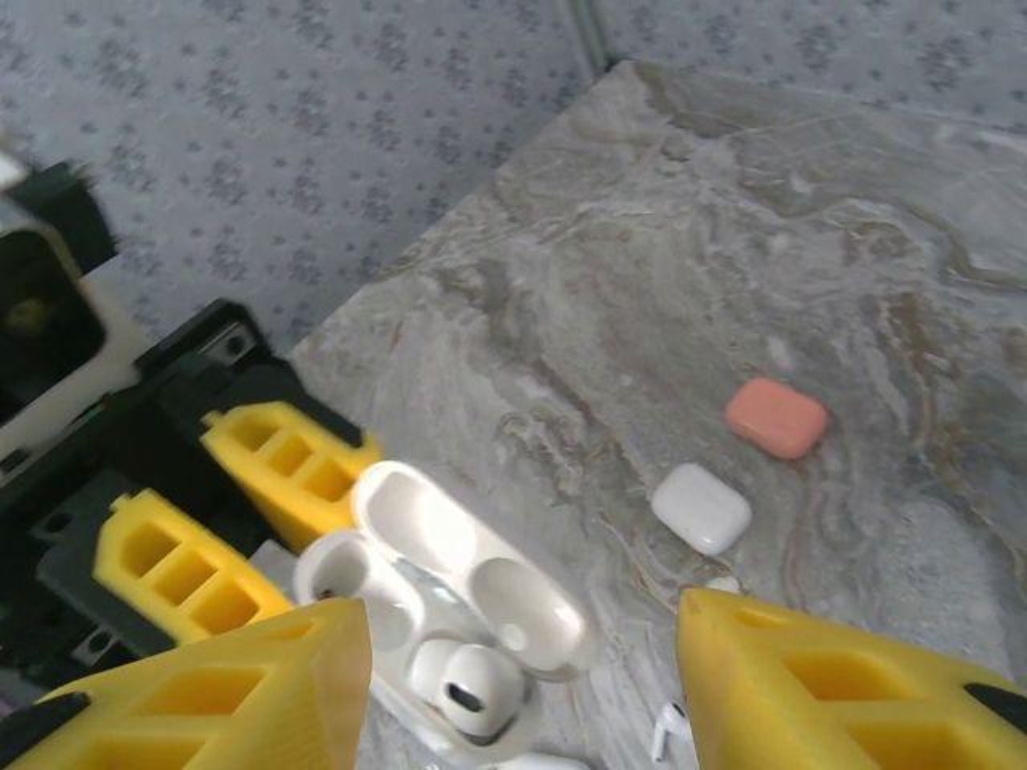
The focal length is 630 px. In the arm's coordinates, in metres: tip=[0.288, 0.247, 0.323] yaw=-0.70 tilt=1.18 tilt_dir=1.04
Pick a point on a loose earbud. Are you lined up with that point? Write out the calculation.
Loose earbud: at (666, 732)
Going straight down, the gripper lands: below the picture
Gap right in the picture ≈ -0.037 m
Gap up in the picture ≈ 0.041 m
Picture right, in the arm's axes = (cos(yaw), sin(yaw)) = (cos(-0.70), sin(-0.70)) = (0.765, -0.644)
Picture up, in the arm's axes = (-sin(yaw), cos(yaw)) = (0.644, 0.765)
Move = gap right × picture right + gap up × picture up = -0.037 × (0.765, -0.644) + 0.041 × (0.644, 0.765) = (-0.002, 0.055) m
Target = tip + move = (0.288, 0.247) + (-0.002, 0.055) = (0.286, 0.302) m
Distance to move = √((-0.002)² + 0.055²) = 0.055 m
Lined up (within 0.02 m)? 0.055 ≥ 0.02, so no
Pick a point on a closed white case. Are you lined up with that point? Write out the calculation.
Closed white case: at (702, 507)
Going straight down, the gripper lands: below the picture
Gap right in the picture ≈ 0.009 m
Gap up in the picture ≈ 0.159 m
Picture right, in the arm's axes = (cos(yaw), sin(yaw)) = (cos(-0.70), sin(-0.70)) = (0.765, -0.644)
Picture up, in the arm's axes = (-sin(yaw), cos(yaw)) = (0.644, 0.765)
Move = gap right × picture right + gap up × picture up = 0.009 × (0.765, -0.644) + 0.159 × (0.644, 0.765) = (0.109, 0.116) m
Target = tip + move = (0.288, 0.247) + (0.109, 0.116) = (0.397, 0.363) m
Distance to move = √(0.109² + 0.116²) = 0.159 m
Lined up (within 0.02 m)? 0.159 ≥ 0.02, so no
